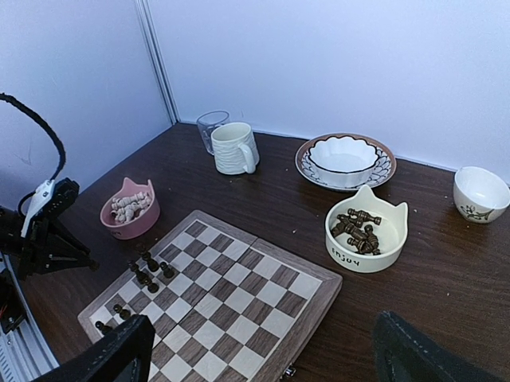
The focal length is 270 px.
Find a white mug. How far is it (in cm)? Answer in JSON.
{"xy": [234, 147], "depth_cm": 55.3}
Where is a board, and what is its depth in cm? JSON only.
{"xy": [243, 305], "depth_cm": 32.3}
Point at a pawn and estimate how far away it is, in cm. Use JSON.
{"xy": [101, 326], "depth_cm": 28.9}
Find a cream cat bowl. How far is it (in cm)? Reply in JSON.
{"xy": [392, 230], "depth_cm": 38.9}
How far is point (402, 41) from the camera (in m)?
0.433
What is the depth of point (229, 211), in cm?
50.7
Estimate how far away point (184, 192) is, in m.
0.574
